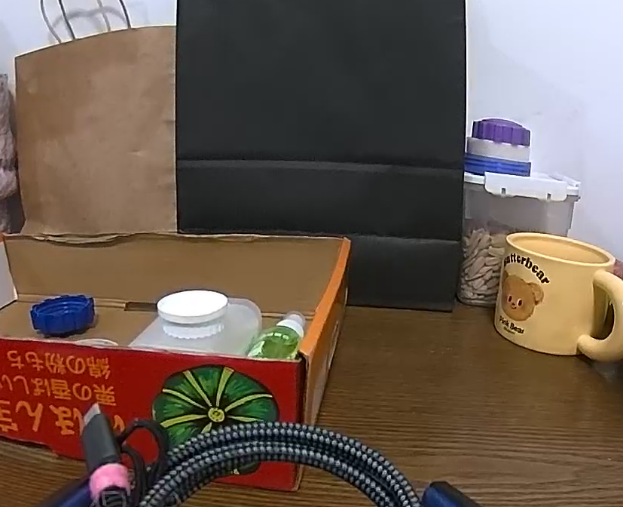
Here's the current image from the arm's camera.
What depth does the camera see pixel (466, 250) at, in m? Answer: 0.505 meters
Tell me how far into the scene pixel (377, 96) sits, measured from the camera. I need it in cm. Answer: 46.8 centimeters
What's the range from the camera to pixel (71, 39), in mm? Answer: 591 millimeters
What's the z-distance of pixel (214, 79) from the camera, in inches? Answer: 19.0 inches
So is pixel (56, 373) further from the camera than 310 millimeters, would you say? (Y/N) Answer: N
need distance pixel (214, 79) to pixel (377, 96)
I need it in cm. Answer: 14.4 centimeters
